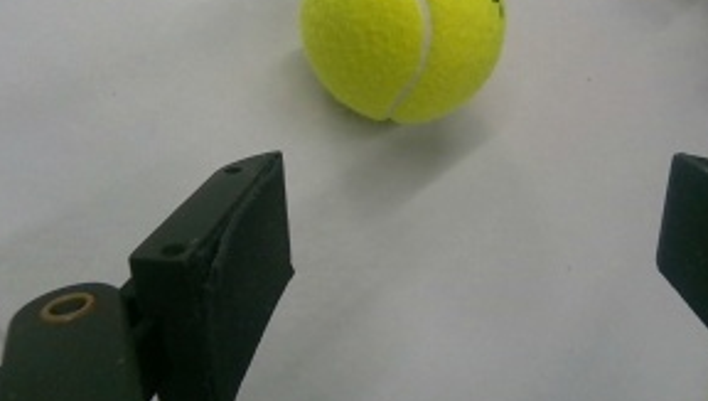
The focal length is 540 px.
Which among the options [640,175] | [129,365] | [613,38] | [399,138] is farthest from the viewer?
[613,38]

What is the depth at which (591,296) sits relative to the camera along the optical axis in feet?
0.60

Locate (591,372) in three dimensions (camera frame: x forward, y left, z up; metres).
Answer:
(0.172, -0.079, -0.058)

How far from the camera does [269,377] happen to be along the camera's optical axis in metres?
0.15

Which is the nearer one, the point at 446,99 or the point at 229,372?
the point at 229,372

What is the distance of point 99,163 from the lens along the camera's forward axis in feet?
0.55

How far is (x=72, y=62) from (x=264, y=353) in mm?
110

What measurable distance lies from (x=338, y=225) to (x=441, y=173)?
1.74 inches

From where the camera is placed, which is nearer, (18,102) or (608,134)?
(18,102)

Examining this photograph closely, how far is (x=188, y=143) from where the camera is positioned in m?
0.17

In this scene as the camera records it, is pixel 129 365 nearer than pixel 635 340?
Yes

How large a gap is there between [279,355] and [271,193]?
7.5 centimetres

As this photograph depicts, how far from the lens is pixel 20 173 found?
0.527 feet

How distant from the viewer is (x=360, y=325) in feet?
0.53

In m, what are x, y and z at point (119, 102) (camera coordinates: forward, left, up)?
(0.176, 0.073, 0.031)

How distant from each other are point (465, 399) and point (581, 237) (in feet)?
0.26

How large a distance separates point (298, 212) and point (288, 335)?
3.8 cm

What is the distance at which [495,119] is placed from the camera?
0.21 meters

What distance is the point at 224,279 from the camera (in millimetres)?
75

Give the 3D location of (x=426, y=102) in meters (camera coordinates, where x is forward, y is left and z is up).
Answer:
(0.161, -0.022, 0.030)

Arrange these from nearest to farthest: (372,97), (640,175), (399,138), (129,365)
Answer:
(129,365) < (372,97) < (399,138) < (640,175)

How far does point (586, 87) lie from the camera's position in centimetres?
23.1

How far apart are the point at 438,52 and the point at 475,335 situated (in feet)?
0.29
